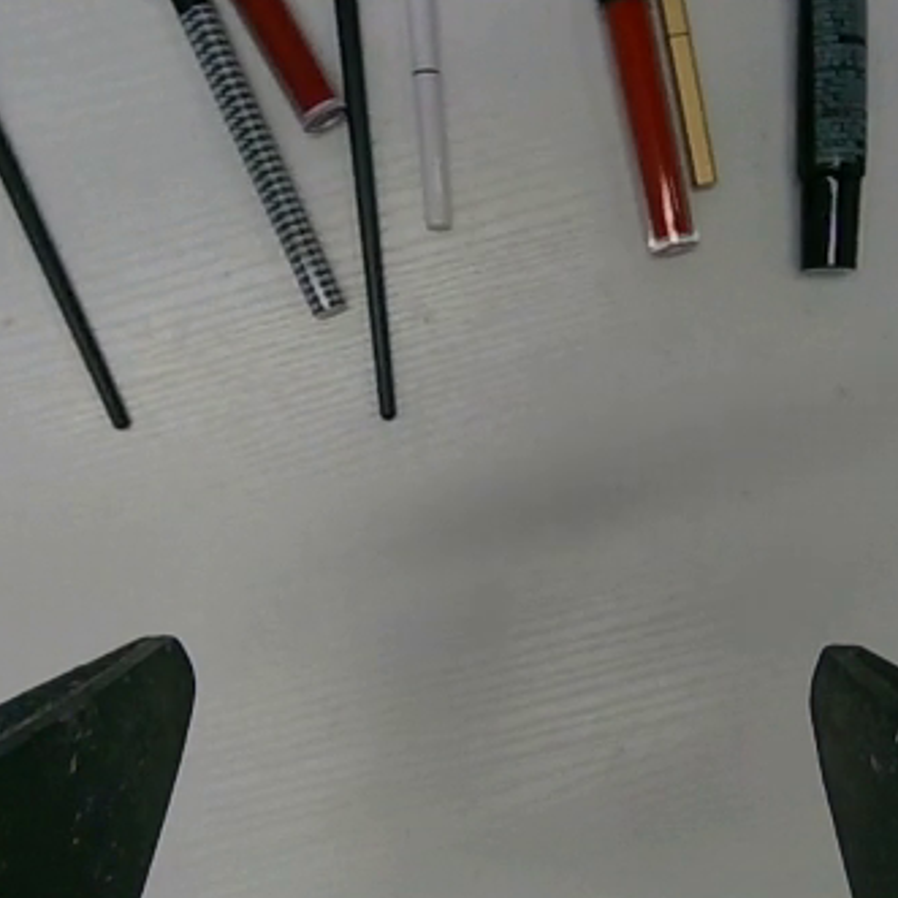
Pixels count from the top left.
Using column numbers that increase to the right, is the column of the gold pencil at (679, 47) the bigger number compared with the white pencil at (438, 115)?
Answer: yes
If this photo were mirrored by mistake, on which side of the gold pencil at (679, 47) would the white pencil at (438, 115) appear, right or left?
Answer: right
